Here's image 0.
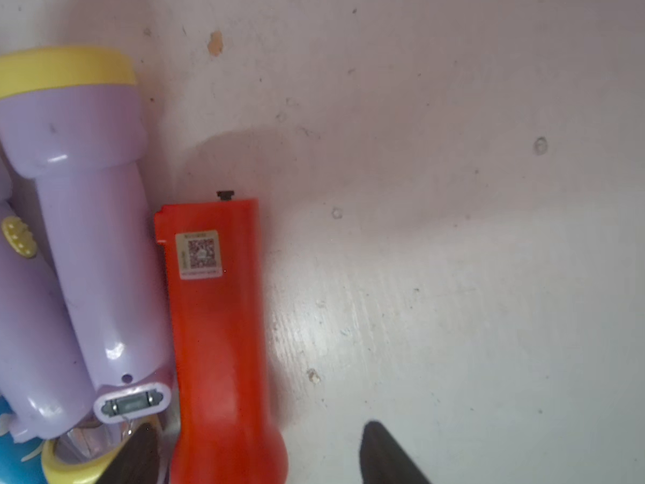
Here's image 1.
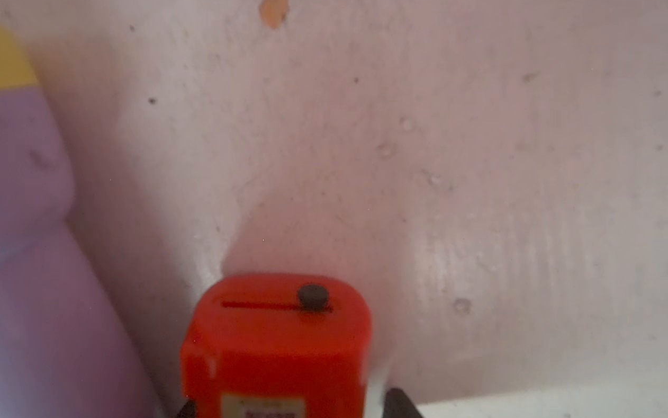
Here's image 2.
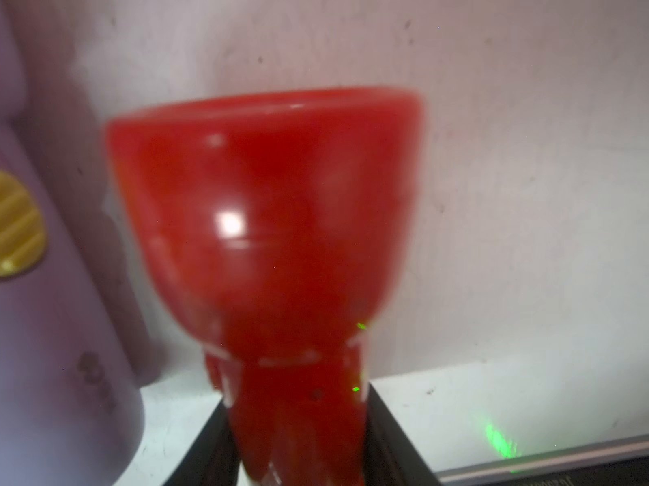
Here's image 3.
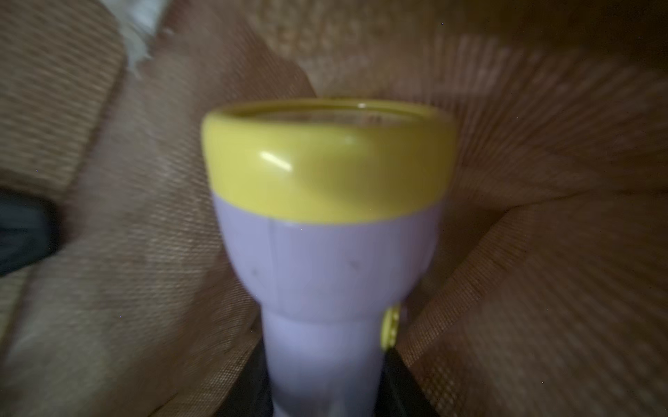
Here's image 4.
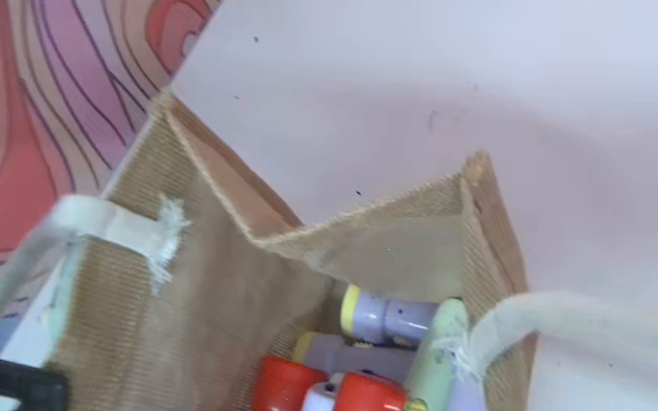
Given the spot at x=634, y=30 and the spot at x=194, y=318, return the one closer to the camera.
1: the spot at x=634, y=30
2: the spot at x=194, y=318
2
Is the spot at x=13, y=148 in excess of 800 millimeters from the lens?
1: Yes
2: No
2
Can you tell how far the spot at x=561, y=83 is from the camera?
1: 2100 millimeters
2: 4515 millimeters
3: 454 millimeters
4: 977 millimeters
3
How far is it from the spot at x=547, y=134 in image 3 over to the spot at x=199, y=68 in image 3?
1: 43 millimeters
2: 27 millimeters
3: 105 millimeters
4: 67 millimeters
3
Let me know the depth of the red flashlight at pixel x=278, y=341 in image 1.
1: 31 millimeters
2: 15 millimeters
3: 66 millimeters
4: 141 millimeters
3
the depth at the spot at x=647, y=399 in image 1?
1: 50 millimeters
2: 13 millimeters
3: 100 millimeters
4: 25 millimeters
3
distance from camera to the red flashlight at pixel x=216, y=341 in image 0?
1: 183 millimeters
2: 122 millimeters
2
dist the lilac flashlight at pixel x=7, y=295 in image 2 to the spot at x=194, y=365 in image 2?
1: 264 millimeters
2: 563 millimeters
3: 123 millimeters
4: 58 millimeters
4
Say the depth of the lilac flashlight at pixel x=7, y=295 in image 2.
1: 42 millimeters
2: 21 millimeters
1
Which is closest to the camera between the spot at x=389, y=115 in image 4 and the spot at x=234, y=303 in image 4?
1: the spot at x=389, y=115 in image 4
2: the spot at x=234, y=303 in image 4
2
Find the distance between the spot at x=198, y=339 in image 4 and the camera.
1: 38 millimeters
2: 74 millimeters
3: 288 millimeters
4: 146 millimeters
3
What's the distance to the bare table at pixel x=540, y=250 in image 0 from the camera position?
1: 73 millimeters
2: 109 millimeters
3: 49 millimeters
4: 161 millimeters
4
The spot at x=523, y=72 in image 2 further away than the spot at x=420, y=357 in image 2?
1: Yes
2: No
2
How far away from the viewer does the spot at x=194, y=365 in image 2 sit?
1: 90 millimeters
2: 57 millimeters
1
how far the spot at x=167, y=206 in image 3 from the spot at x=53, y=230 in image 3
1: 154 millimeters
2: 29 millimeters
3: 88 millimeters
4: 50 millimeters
2
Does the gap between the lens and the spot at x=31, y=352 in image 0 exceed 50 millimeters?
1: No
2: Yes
2
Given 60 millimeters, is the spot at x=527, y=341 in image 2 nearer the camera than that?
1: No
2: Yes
1
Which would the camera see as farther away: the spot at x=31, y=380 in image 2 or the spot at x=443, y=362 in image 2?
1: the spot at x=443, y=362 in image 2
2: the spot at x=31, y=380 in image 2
1
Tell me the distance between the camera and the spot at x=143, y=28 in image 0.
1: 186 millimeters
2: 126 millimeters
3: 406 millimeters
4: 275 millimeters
2
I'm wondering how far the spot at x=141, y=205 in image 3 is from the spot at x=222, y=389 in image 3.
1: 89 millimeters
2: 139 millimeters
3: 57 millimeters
2
